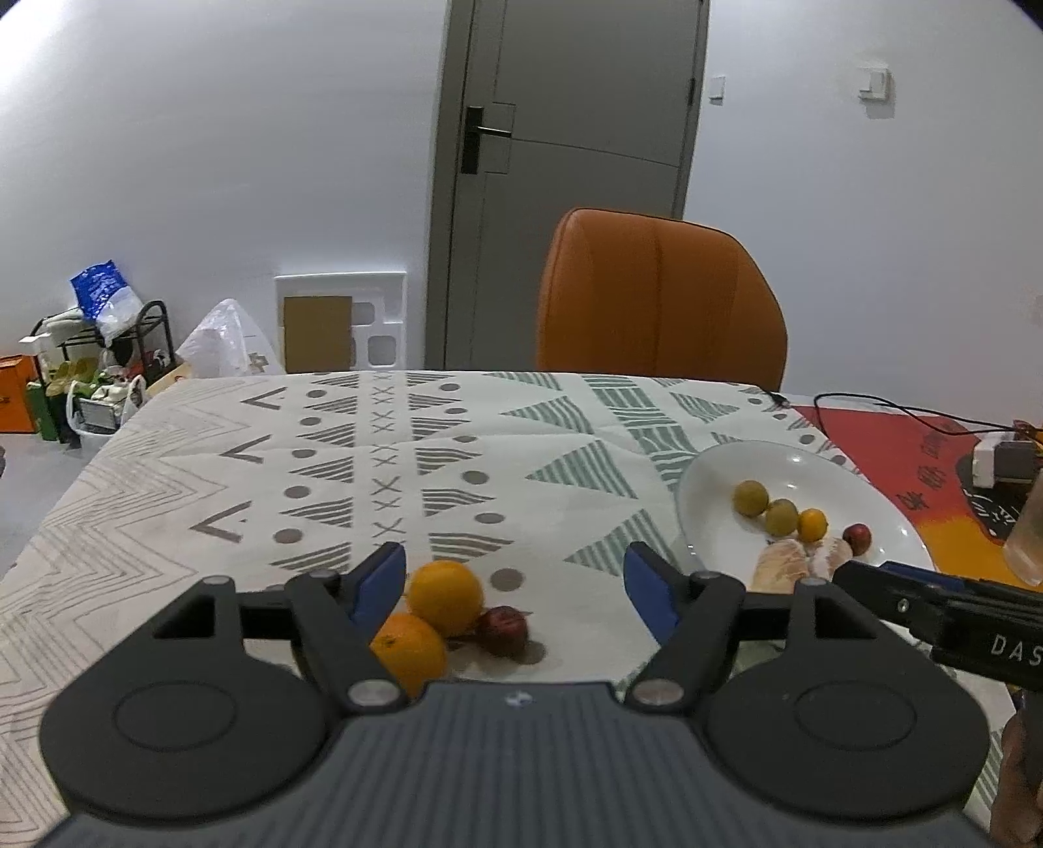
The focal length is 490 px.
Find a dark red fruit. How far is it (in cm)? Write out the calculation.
Position in the image: (502, 630)
Endpoints: (478, 617), (528, 646)
Span in the image = sqrt((528 - 478)**2 + (646 - 617)**2) = 58 px
Physical span ~ 2.8 cm
Distance = focal length * physical span / span in the image = 490 * 2.8 / 58 = 23.7 cm
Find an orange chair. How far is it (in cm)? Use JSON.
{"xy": [659, 304], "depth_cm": 76.5}
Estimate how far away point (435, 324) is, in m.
1.650
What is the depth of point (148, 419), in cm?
35.6
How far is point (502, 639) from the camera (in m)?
0.215
